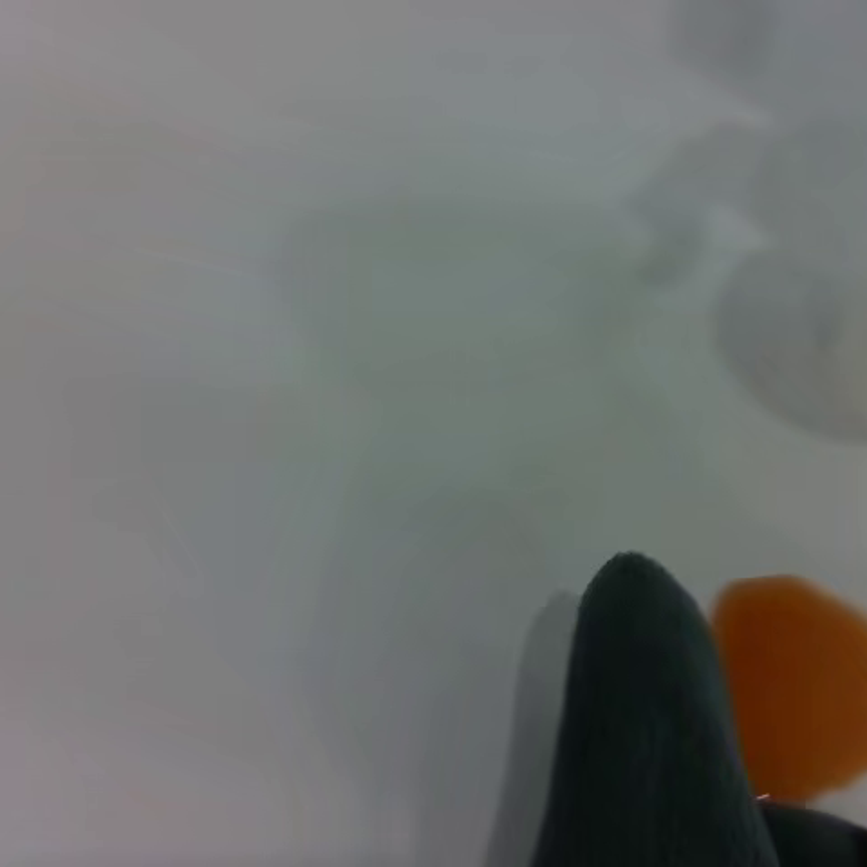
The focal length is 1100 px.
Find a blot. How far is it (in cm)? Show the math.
Location: (810, 683)
Endpoints: (789, 577), (838, 788)
Apparent size = sqrt((838 - 789)**2 + (788 - 577)**2) = 217 px
Real size ~ 4.9 cm
Depth = focal length * real size / apparent size = 1100 * 4.9 / 217 = 24.8 cm
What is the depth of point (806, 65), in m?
0.36
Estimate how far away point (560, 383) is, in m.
0.29
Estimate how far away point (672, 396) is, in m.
0.29
